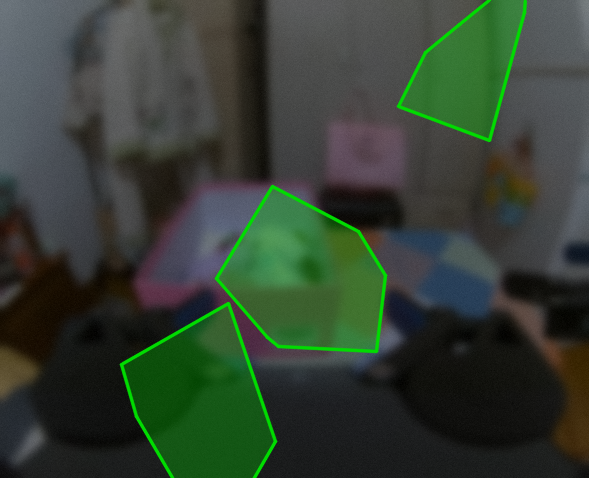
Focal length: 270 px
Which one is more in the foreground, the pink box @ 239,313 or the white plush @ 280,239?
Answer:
the pink box
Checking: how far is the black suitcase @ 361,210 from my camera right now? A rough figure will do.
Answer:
103 cm
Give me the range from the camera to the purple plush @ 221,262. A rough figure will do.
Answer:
35 cm
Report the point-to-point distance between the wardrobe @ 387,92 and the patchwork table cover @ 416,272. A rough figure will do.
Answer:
89 cm
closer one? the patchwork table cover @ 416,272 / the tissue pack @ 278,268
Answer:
the tissue pack
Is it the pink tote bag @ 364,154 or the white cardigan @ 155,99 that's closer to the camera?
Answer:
the white cardigan
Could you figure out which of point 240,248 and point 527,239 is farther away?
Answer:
point 527,239
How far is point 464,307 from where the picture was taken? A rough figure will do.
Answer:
34 cm
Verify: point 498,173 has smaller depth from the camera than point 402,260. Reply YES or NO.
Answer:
NO
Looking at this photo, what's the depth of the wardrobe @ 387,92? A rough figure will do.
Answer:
102 cm
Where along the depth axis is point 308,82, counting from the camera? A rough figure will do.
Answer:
101 cm
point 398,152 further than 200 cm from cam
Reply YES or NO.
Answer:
NO
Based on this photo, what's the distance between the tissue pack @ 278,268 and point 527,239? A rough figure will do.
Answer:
102 cm
